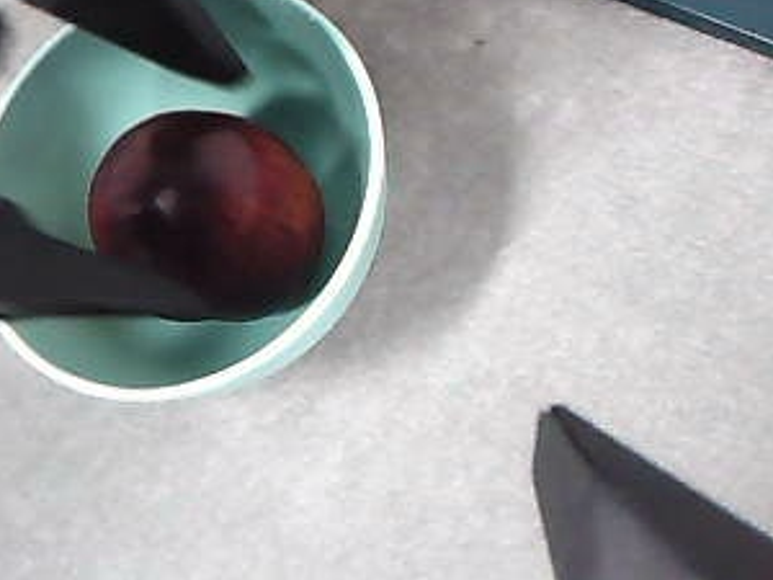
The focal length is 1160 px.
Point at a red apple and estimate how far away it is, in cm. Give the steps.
Position in the image: (197, 197)
Edges: (110, 154), (321, 257)
Size in the image = √((321 − 110)² + (257 − 154)²) = 235 px
Physical size ≈ 6.4 cm
Distance from the camera = focal length × physical size / size in the image = 1160 × 6.4 / 235 = 31.6 cm
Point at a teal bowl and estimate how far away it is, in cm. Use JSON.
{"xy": [83, 94], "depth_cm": 34.7}
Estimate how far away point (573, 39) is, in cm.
33.7
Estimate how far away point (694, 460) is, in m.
0.287
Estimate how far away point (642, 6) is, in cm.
33.1
